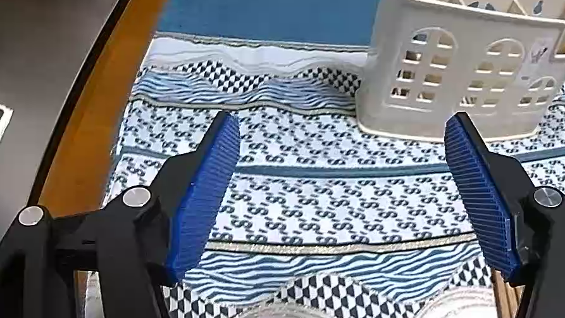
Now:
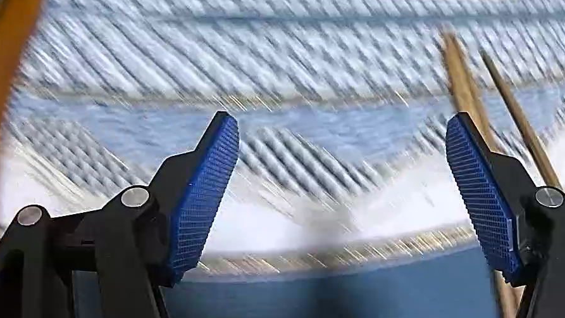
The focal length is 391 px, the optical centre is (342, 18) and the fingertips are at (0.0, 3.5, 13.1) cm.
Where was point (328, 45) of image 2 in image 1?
[379, 197]
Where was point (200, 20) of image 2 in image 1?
[262, 169]
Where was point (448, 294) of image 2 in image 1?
out of view
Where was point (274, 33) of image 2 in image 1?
[331, 185]
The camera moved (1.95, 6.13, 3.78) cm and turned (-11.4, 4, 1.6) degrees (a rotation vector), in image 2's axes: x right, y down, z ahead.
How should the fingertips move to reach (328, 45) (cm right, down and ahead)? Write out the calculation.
Match in image 1: (379, 197)
Lens distortion: too large to triangulate
Estimated depth ≈ 27.4 cm
Right of the camera = (x - centre x) * depth / focal length = (328 - 342) * 27.4 / 391 = -1.0 cm
Down from the camera = (y - centre y) * depth / focal length = (45 - 18) * 27.4 / 391 = 1.9 cm
Offset = (right, down, depth) - fingertips = (-1.0, 1.9, 27.4) - (0.0, 3.5, 13.1) = (-1.0, -1.6, 14.3) cm
Is that point where the fingertips would close? no
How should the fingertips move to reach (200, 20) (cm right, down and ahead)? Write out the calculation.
Match in image 1: (262, 169)
Lens distortion: too large to triangulate
Estimated depth ≈ 26.2 cm
Right of the camera ≈ -10.0 cm
Down from the camera ≈ 0.1 cm
Offset = (right, down, depth) - fingertips = (-10.0, 0.1, 26.2) - (0.0, 3.5, 13.1) = (-10.0, -3.4, 13.1) cm
Is that point where the fingertips would close? no
